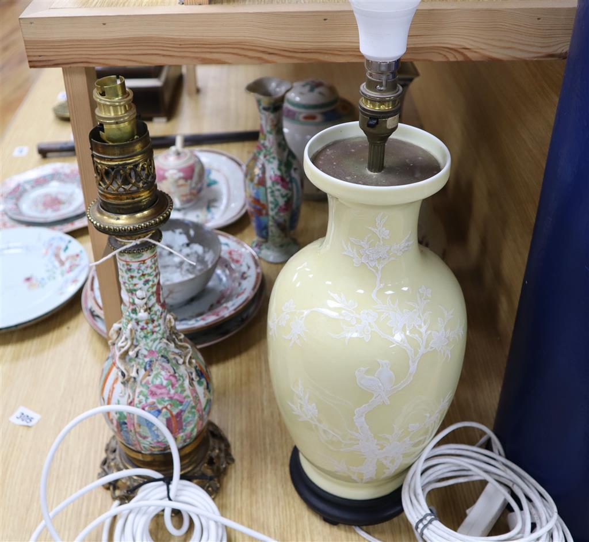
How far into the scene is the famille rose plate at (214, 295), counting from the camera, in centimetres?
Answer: 132.8
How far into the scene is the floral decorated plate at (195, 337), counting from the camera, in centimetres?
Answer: 127.0
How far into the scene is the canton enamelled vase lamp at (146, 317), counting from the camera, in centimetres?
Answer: 103.4
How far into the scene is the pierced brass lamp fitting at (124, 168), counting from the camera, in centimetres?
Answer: 95.5
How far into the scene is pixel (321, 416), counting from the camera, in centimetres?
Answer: 99.4
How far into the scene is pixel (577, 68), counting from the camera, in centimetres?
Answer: 91.4
